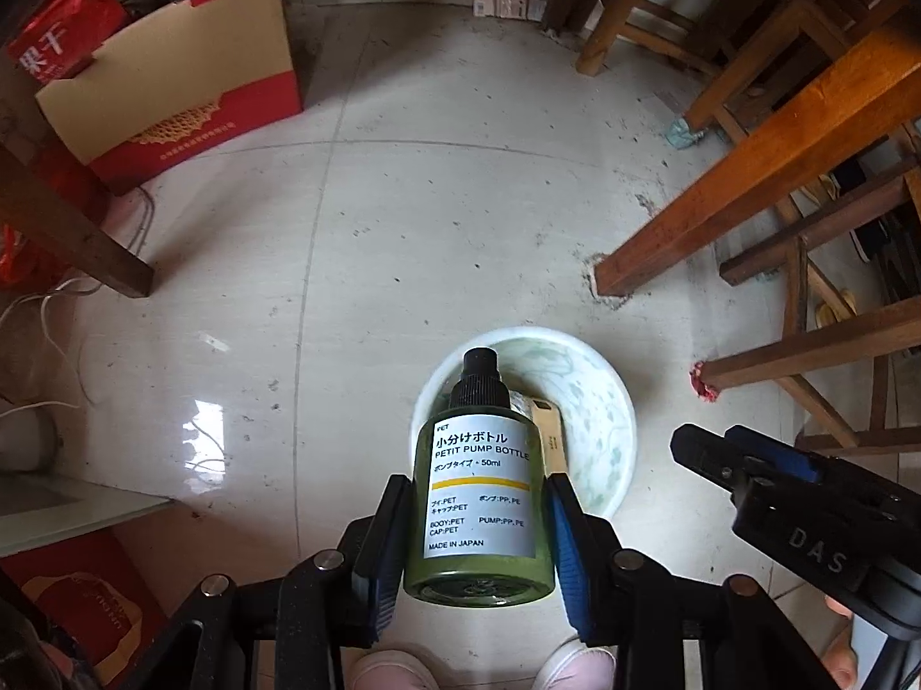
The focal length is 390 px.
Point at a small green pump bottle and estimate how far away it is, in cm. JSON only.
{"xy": [477, 541], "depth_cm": 8.7}
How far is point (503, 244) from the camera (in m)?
0.498
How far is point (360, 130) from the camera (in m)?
0.484
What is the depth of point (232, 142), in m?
0.444
